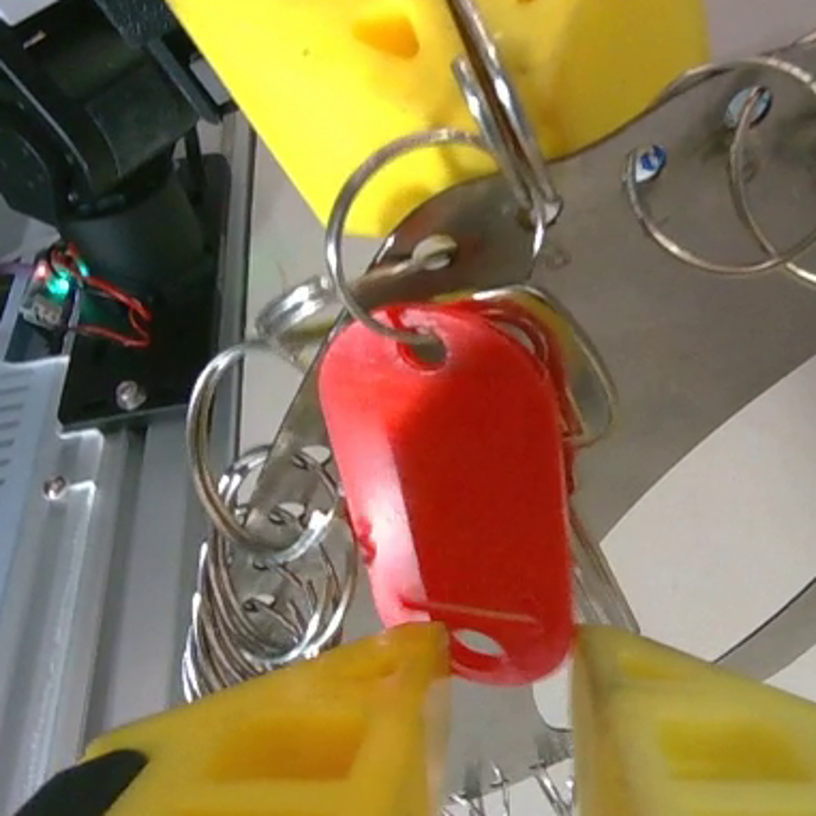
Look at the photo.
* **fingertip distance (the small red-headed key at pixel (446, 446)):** 34 millimetres
